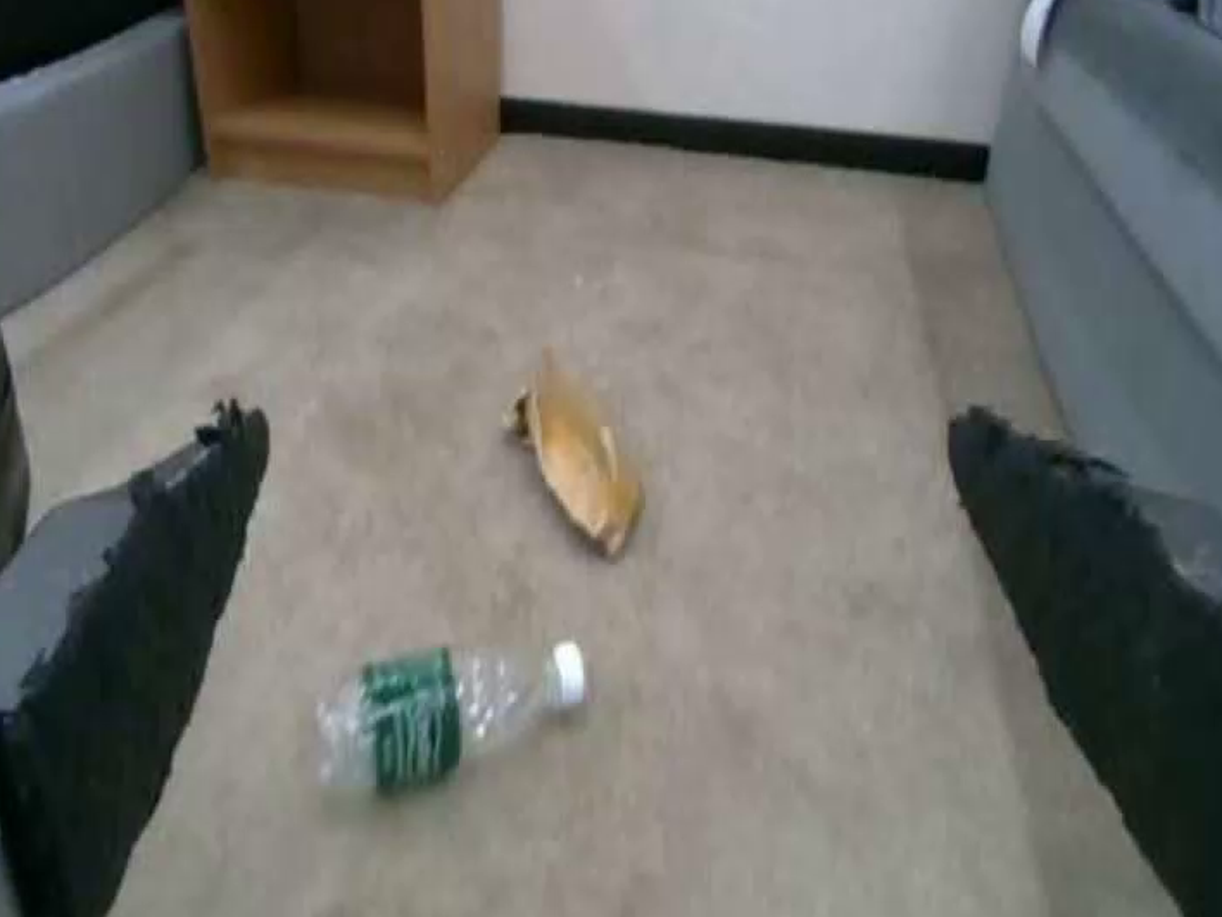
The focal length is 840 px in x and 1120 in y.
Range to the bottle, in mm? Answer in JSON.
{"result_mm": 522}
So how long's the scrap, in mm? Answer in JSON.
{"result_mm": 161}
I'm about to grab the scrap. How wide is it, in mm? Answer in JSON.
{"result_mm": 72}
